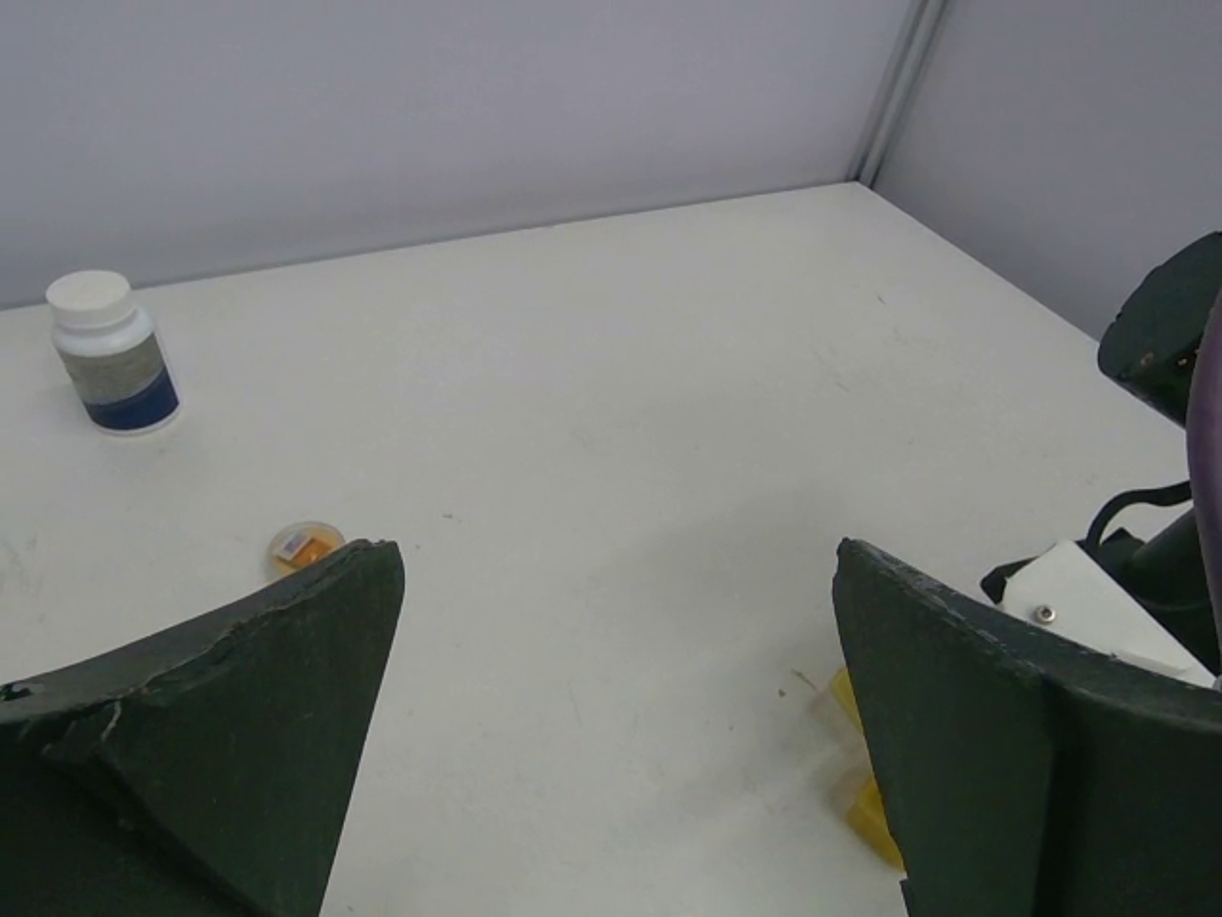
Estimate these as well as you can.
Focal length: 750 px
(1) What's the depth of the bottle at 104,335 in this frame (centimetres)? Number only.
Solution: 39.7
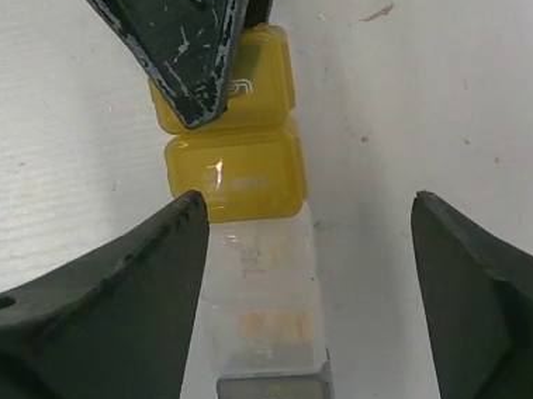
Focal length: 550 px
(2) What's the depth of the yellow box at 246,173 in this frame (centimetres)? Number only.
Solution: 16.1
